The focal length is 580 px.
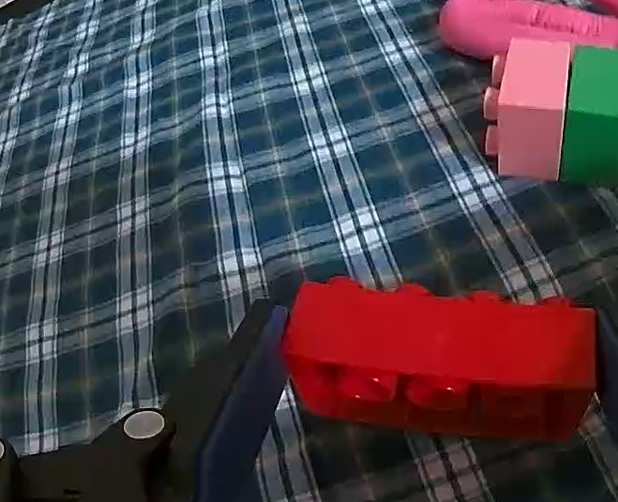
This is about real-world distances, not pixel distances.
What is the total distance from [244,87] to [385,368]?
151mm

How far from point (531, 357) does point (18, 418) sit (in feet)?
0.51

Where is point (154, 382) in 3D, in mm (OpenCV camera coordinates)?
(-46, 38, 162)

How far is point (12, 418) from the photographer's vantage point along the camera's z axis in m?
0.17

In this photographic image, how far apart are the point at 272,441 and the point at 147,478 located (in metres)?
0.07

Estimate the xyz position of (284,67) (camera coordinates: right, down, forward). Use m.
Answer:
(-0.011, -0.074, 0.228)

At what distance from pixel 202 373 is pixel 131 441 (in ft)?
0.07

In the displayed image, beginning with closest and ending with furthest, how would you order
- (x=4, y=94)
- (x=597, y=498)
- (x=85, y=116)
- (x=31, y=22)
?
(x=597, y=498) → (x=85, y=116) → (x=4, y=94) → (x=31, y=22)

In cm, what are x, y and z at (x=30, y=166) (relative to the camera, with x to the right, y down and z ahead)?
(-12.7, -3.2, 23.7)

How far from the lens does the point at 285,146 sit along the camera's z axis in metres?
0.20

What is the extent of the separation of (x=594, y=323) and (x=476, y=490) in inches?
1.91

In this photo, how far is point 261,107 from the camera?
0.712 feet

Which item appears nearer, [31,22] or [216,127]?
[216,127]

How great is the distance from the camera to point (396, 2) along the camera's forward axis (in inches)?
9.42

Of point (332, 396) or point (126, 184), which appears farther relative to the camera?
point (126, 184)

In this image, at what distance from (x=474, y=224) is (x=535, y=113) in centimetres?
3.7

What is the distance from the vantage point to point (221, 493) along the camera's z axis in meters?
0.08

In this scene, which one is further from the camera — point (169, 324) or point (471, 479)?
point (169, 324)

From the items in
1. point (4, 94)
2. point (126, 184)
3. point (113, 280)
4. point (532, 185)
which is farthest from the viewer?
point (4, 94)

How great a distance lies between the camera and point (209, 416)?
0.09 metres

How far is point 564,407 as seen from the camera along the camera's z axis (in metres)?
0.11

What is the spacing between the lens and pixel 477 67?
0.20 m

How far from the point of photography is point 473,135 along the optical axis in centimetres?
18.4
